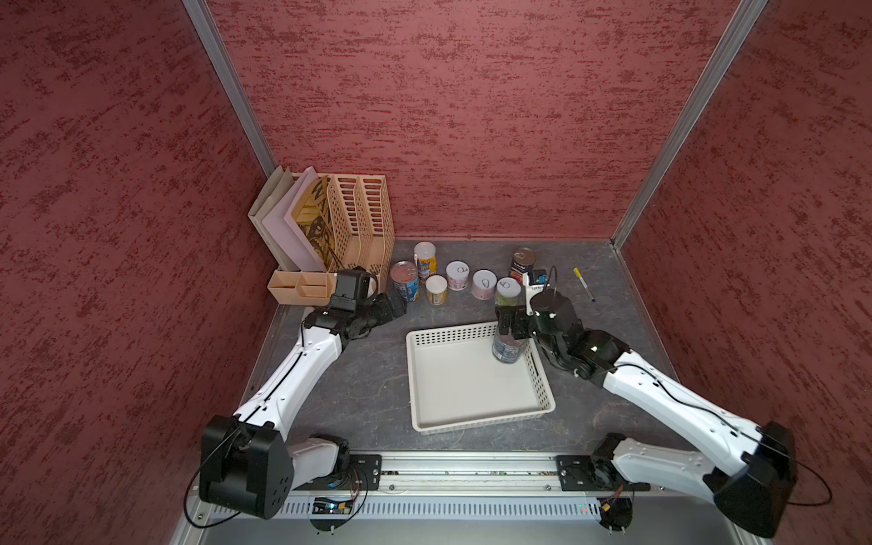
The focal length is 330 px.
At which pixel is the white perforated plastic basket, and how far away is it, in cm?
(457, 380), 90.1 cm
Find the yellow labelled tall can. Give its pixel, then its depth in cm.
(424, 252), 101.3 cm
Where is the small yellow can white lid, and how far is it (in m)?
(436, 285), 1.013 m
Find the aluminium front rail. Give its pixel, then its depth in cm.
(398, 473), 76.8 cm
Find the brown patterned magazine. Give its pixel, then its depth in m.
(312, 214), 0.984 m
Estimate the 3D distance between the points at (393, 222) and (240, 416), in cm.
84.4
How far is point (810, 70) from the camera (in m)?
0.61
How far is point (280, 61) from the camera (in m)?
0.81
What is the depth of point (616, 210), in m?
1.17
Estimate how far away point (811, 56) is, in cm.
60.9
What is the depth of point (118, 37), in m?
0.56
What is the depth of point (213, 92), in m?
0.79
